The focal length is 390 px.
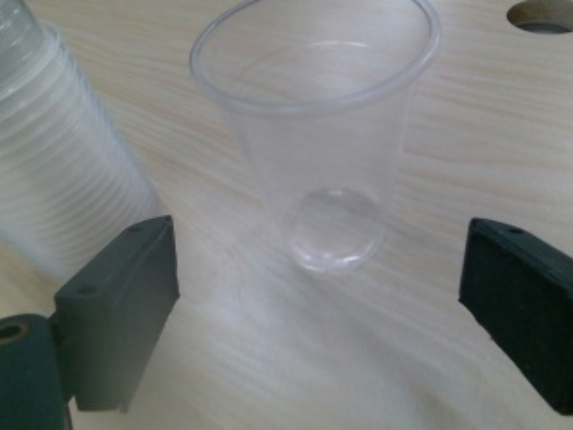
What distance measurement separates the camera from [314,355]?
14.6 cm

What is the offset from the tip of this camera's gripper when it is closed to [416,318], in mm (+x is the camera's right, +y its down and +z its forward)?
(41, 33, 36)

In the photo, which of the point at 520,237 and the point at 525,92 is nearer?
the point at 520,237

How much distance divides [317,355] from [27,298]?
14.0 cm

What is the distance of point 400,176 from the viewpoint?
0.633 ft

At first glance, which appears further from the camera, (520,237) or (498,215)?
(498,215)

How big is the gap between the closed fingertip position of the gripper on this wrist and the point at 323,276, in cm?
5.7

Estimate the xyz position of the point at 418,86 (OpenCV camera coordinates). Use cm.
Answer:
(7.9, -7.7, 23.3)

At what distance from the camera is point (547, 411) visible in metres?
0.124

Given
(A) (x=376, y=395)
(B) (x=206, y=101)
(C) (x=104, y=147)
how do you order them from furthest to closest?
(B) (x=206, y=101)
(C) (x=104, y=147)
(A) (x=376, y=395)

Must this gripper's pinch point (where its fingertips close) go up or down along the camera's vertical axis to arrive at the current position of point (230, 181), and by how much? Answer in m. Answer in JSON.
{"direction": "up", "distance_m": 0.024}

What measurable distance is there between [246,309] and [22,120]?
106 mm

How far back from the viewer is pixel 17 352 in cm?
5.7

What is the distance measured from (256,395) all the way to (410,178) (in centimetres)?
12.1

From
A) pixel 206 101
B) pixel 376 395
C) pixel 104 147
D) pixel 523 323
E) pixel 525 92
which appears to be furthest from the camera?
pixel 206 101

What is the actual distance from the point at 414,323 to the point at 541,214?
0.077m

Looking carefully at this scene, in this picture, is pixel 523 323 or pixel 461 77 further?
pixel 461 77

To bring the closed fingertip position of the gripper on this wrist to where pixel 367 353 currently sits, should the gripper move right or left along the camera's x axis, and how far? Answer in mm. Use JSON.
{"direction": "right", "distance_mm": 22}

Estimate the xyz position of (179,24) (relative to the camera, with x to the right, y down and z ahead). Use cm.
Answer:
(-9.3, -16.7, 33.9)

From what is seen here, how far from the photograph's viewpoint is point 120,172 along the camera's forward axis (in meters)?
0.170

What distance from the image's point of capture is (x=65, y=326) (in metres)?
0.065

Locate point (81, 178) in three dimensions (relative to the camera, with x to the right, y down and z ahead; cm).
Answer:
(-8.1, -1.4, 15.2)

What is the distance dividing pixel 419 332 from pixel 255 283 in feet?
0.226

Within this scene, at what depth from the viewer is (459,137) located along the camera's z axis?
20.4 cm

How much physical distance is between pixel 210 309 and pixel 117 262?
0.095 meters

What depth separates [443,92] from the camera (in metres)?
0.228

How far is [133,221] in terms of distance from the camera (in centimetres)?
18.1
